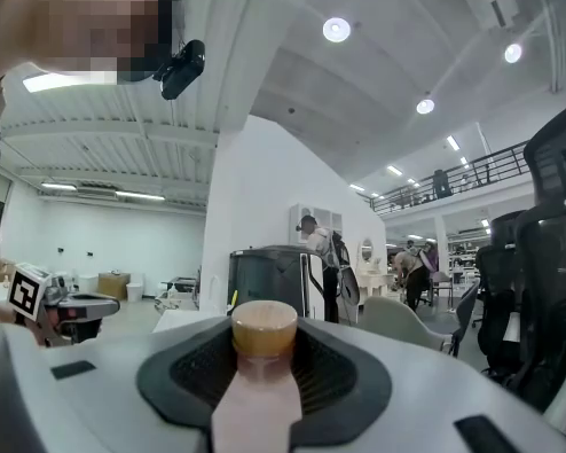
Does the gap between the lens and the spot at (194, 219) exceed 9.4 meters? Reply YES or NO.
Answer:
NO
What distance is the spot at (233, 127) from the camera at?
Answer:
Close to 1.77 meters.
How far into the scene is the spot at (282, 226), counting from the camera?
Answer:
Roughly 2.80 meters.
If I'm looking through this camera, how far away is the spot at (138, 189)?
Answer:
It's roughly 3.35 meters from the lens.
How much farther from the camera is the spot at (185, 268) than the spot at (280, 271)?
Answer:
Estimated 3.15 meters.
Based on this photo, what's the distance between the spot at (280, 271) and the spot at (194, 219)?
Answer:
It comes to 4.37 meters.
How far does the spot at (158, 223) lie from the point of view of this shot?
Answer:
4.21 meters or so.
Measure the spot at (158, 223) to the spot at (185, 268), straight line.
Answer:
1.54 meters or so.
